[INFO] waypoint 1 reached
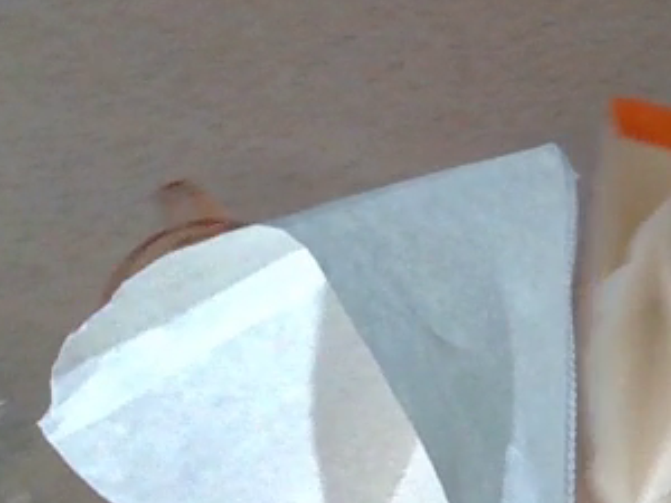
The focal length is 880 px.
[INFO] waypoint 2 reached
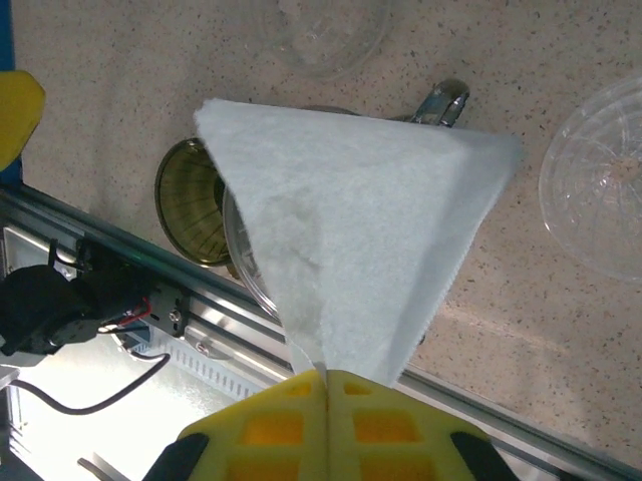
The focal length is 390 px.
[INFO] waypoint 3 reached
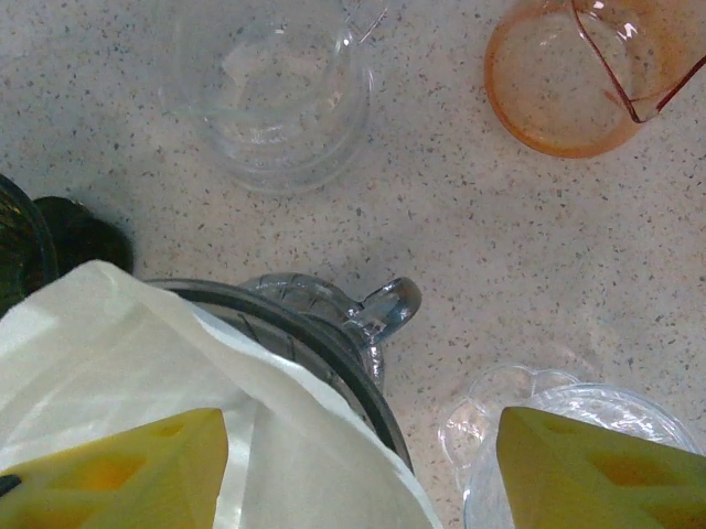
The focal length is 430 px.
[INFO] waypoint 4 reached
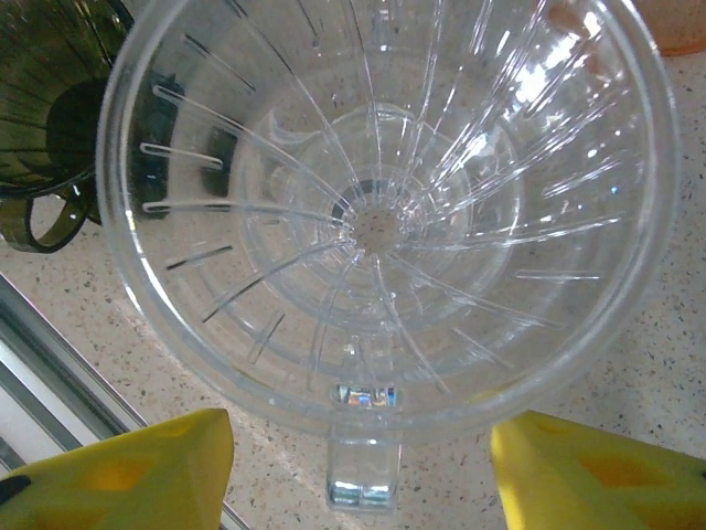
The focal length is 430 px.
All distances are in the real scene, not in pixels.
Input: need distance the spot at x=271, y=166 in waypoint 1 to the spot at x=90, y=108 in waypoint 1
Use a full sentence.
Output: The vector from the spot at x=271, y=166 in waypoint 1 to the spot at x=90, y=108 in waypoint 1 has a length of 12.0 cm.
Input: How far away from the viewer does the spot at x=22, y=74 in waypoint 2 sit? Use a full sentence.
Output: Measured from the camera, the spot at x=22, y=74 in waypoint 2 is 22.2 cm away.
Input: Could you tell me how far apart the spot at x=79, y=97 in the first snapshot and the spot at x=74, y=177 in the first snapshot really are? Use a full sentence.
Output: In the real scene, the spot at x=79, y=97 in the first snapshot and the spot at x=74, y=177 in the first snapshot are separated by 5.5 cm, point to point.
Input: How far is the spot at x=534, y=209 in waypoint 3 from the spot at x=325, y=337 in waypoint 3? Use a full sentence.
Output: The direct distance between the spot at x=534, y=209 in waypoint 3 and the spot at x=325, y=337 in waypoint 3 works out to 21.1 cm.
